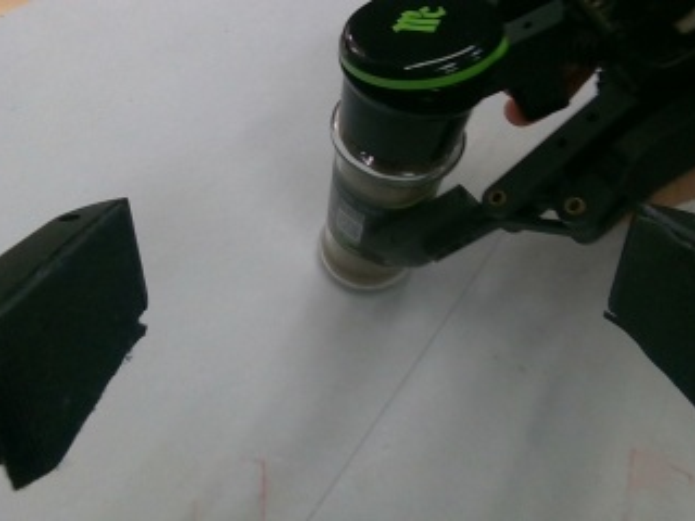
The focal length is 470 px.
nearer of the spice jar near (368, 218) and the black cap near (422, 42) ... the black cap
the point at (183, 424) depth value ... 168 millimeters
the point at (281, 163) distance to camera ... 233 millimeters
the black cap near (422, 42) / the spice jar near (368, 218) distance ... 59 millimeters
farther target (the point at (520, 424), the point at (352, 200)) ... the point at (520, 424)
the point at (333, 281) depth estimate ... 203 millimeters
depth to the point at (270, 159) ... 233 millimeters
